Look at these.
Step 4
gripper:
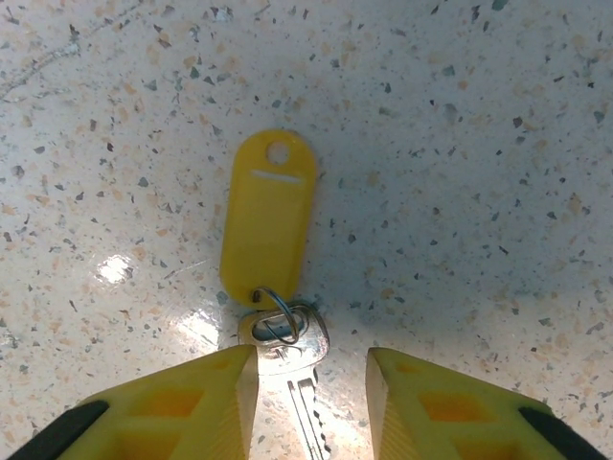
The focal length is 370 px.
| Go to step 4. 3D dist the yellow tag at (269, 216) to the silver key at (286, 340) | 4cm |
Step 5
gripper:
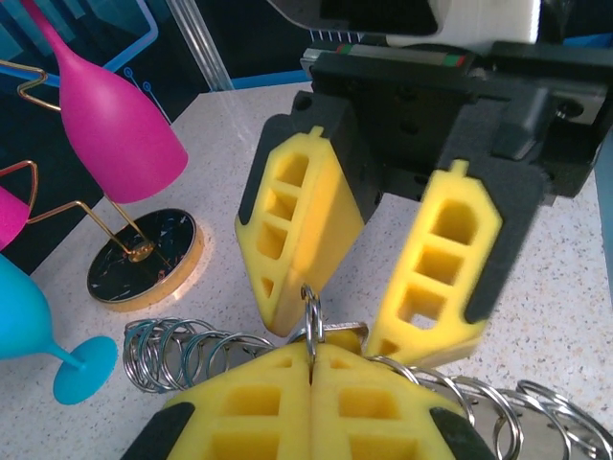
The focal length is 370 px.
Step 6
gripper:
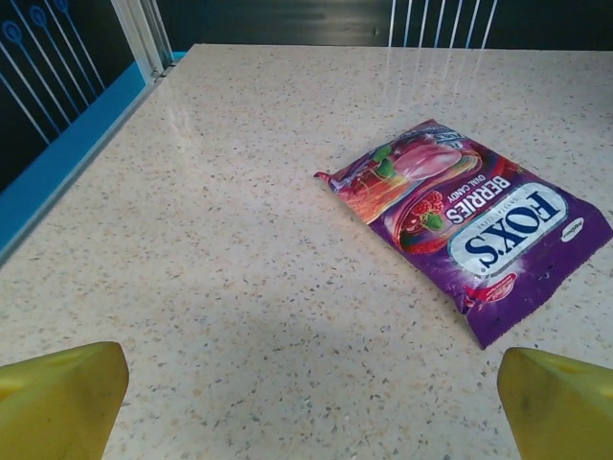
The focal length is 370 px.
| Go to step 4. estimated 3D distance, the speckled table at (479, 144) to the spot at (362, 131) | 3cm |
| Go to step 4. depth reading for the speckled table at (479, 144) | 10cm |
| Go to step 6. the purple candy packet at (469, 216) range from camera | 24cm |
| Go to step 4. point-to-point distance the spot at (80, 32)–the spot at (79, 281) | 7cm |
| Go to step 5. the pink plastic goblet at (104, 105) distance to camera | 28cm |
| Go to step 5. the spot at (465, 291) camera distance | 9cm |
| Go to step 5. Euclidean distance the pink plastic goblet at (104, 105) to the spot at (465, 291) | 29cm |
